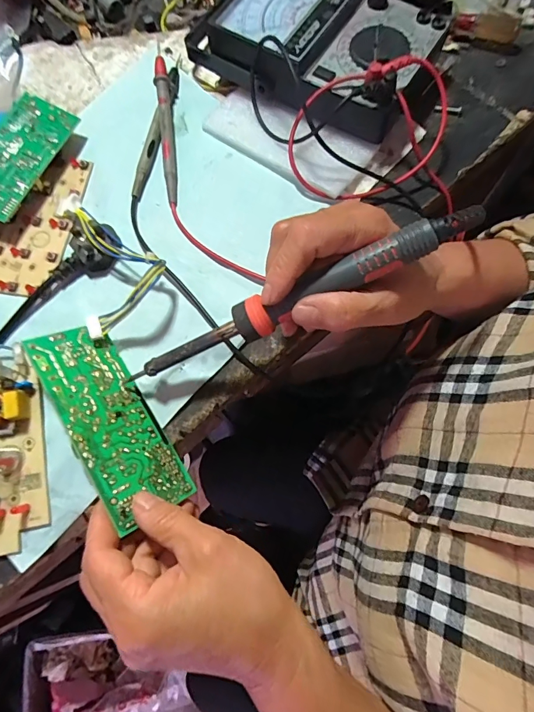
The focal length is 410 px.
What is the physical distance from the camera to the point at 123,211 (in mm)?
338

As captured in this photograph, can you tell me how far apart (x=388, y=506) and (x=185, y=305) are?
0.21 m

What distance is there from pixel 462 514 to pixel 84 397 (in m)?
0.24

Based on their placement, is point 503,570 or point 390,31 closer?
point 503,570

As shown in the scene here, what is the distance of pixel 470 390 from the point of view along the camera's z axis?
0.906 feet

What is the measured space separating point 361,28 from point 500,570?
38.4 centimetres

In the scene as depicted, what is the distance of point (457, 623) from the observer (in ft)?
0.70

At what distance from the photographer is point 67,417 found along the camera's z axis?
0.26 metres

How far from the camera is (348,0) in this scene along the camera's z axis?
32.9cm

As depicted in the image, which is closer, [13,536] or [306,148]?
[13,536]

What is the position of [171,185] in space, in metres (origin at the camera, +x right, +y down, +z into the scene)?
(-0.077, -0.138, 0.335)

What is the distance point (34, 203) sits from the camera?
342 mm

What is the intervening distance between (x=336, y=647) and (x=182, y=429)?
336 mm

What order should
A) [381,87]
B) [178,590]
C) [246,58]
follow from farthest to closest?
[246,58] → [381,87] → [178,590]

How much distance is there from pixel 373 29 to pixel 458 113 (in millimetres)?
97

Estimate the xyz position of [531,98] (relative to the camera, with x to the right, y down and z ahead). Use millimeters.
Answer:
(225, -219, 352)

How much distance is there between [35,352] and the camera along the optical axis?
10.72 inches

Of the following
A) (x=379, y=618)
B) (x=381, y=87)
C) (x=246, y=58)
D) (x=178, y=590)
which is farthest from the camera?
(x=246, y=58)

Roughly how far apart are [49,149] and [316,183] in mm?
216

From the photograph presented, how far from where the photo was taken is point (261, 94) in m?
0.34

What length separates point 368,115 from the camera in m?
0.31

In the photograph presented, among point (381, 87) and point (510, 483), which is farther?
point (381, 87)

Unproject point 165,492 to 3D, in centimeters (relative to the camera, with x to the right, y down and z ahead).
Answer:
(-6.5, 8.7, 26.4)
